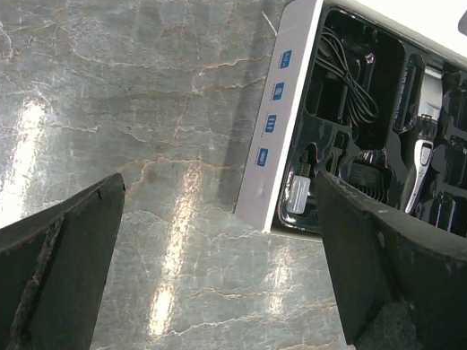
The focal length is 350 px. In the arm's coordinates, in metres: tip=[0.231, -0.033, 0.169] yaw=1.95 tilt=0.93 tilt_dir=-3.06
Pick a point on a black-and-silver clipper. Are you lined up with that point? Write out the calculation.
Black-and-silver clipper: pixel (424, 134)
Where the gripper would land if it went straight down: (152, 156)
Gap right in the image ≈ 0.264 m
Gap up in the image ≈ 0.017 m
Image right, in the arm's axes = (cos(yaw), sin(yaw)) = (cos(1.95), sin(1.95)) = (-0.370, 0.929)
Image up, in the arm's axes = (-sin(yaw), cos(yaw)) = (-0.929, -0.370)
Move = gap right × image right + gap up × image up = 0.264 × (-0.370, 0.929) + 0.017 × (-0.929, -0.370) = (-0.113, 0.239) m
Goal = tip + move = (0.231, -0.033) + (-0.113, 0.239) = (0.118, 0.206) m
Length of the move = √((-0.113)² + 0.239²) = 0.264 m
Lined up (within 0.02 m)? 0.264 ≥ 0.02, so no
